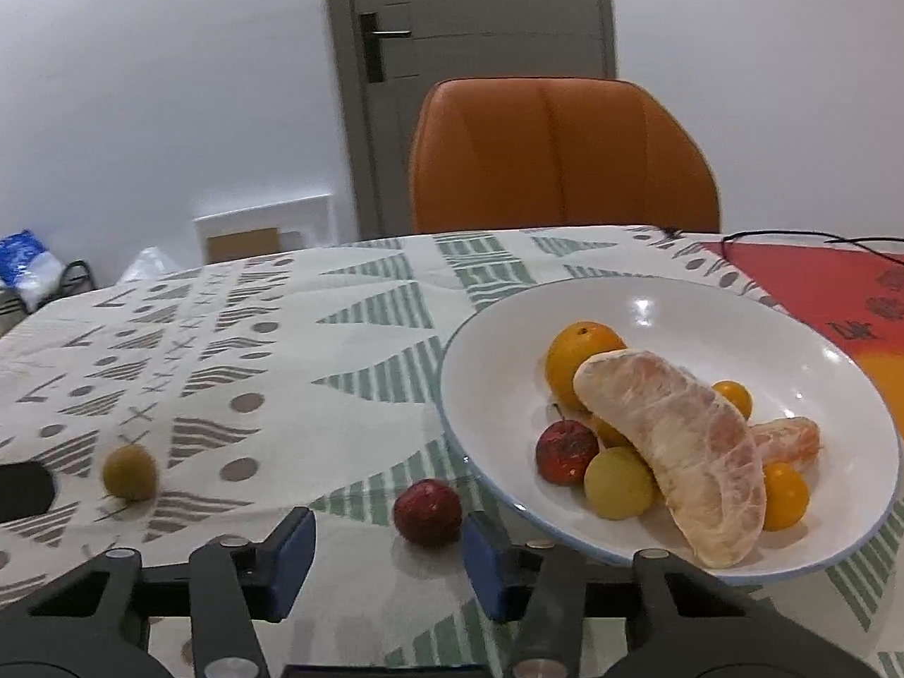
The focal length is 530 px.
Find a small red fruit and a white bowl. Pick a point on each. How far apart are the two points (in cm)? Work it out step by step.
Small red fruit: at (428, 513), depth: about 18.1 cm
White bowl: at (675, 302), depth: about 26.1 cm
Gap in the image plane: about 17.4 cm
Depth gap = 26.1 - 18.1 = 8.0 cm
Distance = sqrt(gap in the image plane^2 + depth gap^2) = sqrt(17.4^2 + 8.0^2) = 19.2 cm
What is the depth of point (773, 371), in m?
0.217
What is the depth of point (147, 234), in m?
1.660
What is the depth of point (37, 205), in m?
1.562
